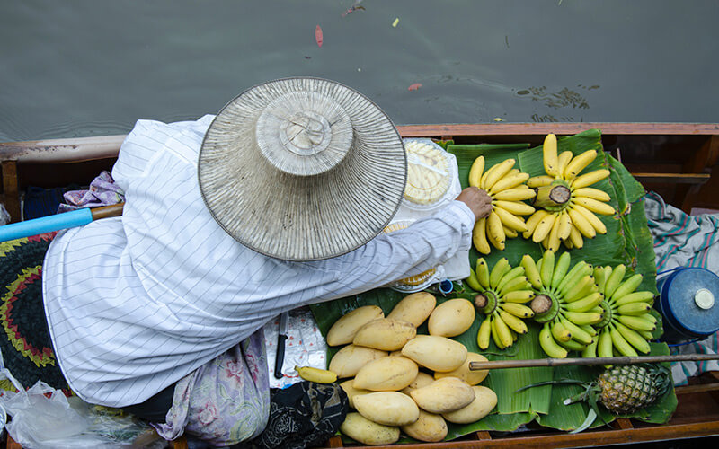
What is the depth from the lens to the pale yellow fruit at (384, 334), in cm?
211.3
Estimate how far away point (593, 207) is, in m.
2.41
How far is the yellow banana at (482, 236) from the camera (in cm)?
241.8
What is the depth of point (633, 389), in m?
2.24
